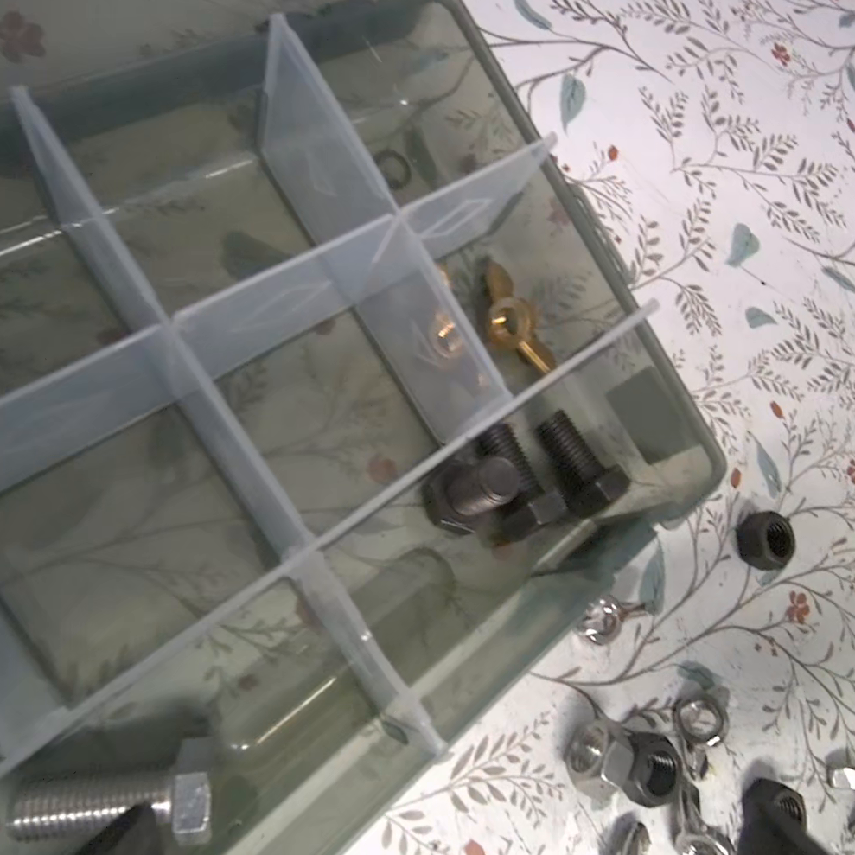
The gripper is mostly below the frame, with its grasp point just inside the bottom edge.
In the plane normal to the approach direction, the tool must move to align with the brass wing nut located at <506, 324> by 2.4 centimeters right and 4.2 centimeters up.
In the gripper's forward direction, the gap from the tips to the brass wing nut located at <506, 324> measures 17.9 centimeters.
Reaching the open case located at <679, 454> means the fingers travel 9.2 centimeters right, 0.1 centimeters up and 15.1 centimeters forward.
